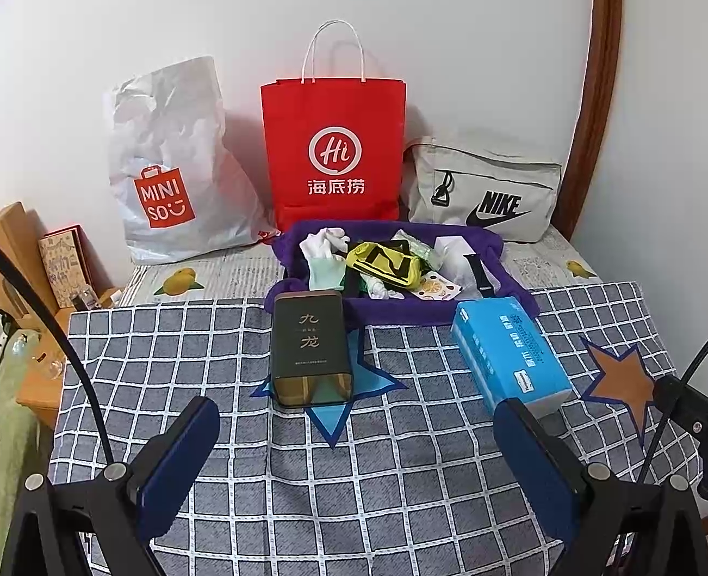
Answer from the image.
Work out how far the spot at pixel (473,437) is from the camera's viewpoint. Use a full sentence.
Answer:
In this image, the depth of the spot at pixel (473,437) is roughly 309 mm.
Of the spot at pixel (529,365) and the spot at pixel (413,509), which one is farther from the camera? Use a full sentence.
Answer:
As for the spot at pixel (413,509) and the spot at pixel (529,365), the farther away is the spot at pixel (529,365).
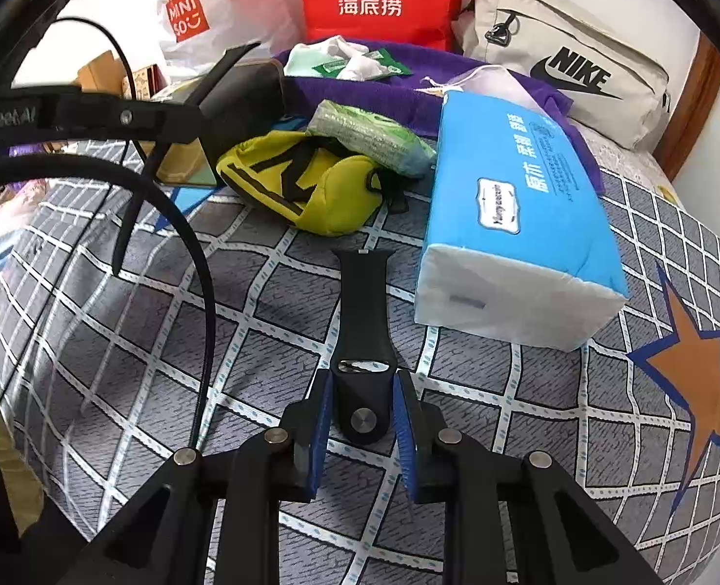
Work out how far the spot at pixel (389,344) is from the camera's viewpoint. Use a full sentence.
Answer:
In this image, the depth of the spot at pixel (389,344) is roughly 129 mm.
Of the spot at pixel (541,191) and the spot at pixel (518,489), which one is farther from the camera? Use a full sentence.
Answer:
As for the spot at pixel (518,489) and the spot at pixel (541,191), the farther away is the spot at pixel (541,191).
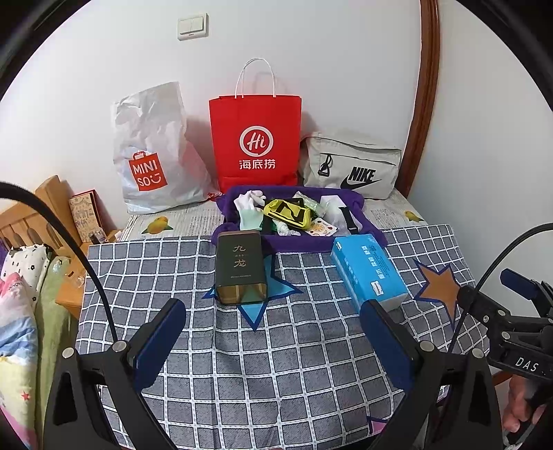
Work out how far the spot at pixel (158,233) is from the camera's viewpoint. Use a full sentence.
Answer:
In this image, the depth of the spot at pixel (158,233) is roughly 466 mm.
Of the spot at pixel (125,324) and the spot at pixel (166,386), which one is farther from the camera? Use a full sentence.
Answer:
As for the spot at pixel (166,386) and the spot at pixel (125,324), the farther away is the spot at pixel (125,324).
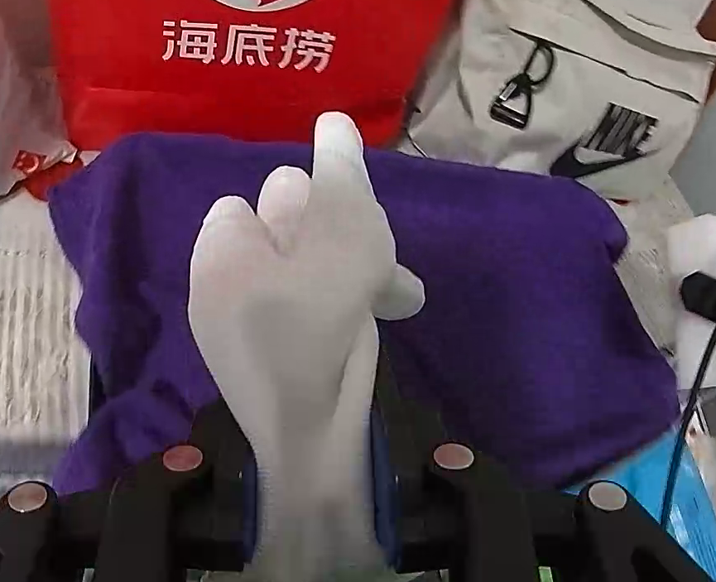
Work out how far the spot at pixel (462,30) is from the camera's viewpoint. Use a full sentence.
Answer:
In this image, the depth of the spot at pixel (462,30) is roughly 308 mm.
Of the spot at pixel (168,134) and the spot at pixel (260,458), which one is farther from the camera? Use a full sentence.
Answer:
As for the spot at pixel (260,458) and the spot at pixel (168,134), the farther away is the spot at pixel (168,134).
